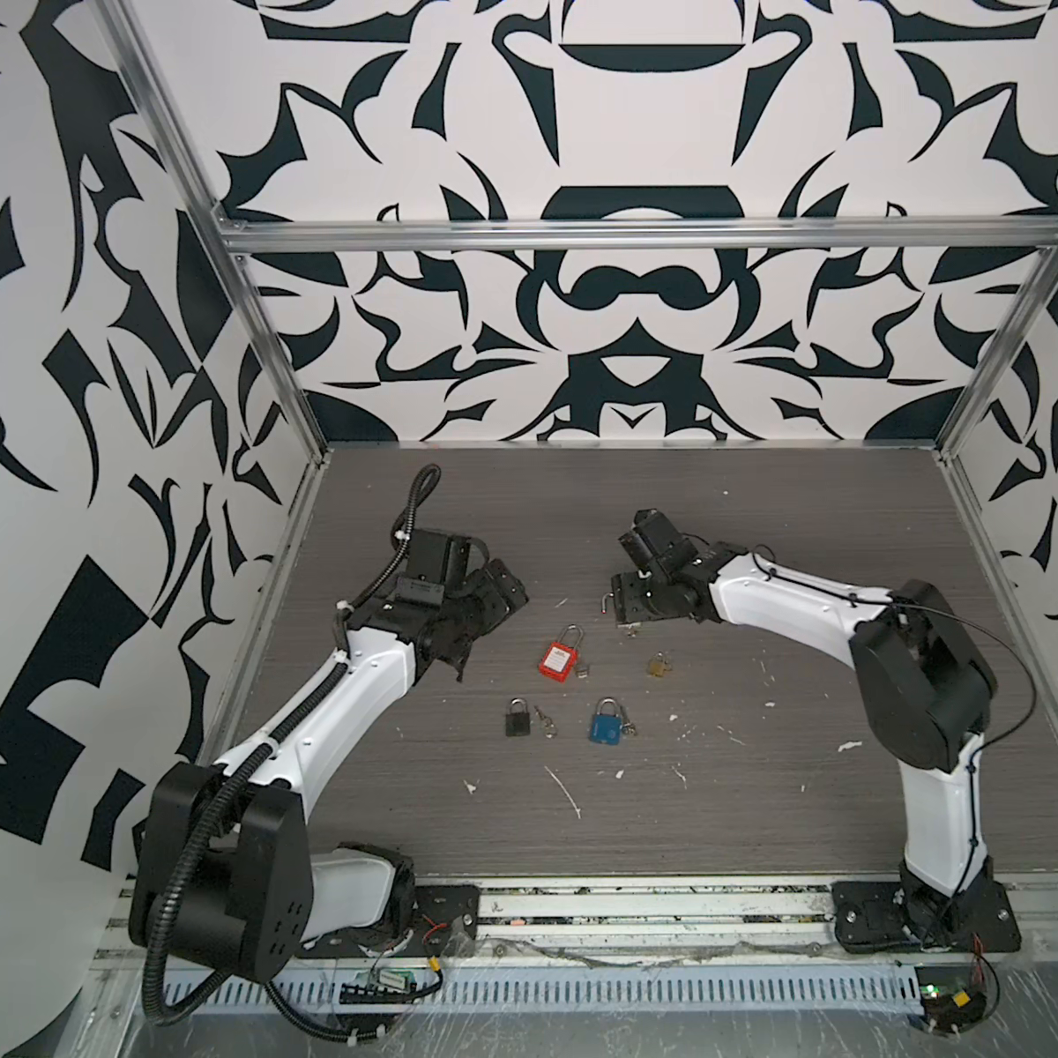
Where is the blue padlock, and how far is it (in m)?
(607, 725), 0.905 m
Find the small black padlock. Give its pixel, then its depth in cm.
(517, 720), 90.1 cm
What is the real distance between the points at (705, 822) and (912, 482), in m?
0.746
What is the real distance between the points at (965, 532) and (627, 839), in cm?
78.2
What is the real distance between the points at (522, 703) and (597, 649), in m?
0.134
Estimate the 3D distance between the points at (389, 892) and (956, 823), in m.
0.528
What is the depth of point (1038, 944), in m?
0.739
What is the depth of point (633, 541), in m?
0.783
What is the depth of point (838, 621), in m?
0.564
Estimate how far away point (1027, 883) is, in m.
0.791
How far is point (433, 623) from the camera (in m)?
0.631
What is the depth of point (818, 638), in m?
0.581
